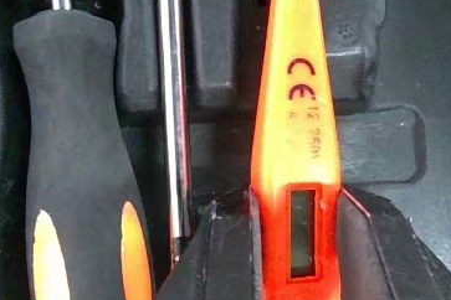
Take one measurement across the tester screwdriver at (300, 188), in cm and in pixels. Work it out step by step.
Real span ≈ 1.7 cm
Opposite edges: (251, 188), (341, 188)
Span in the image = 341 - 251 = 90 px
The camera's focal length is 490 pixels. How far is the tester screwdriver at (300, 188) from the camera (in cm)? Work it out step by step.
Distance = focal length × real span / span in the image = 490 × 1.7 / 90 = 9.3 cm
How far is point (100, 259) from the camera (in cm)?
9.5
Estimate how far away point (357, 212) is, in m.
0.086
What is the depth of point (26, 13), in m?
0.103
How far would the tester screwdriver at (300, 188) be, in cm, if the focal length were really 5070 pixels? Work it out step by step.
Distance = focal length × real span / span in the image = 5070 × 1.7 / 90 = 95.8 cm
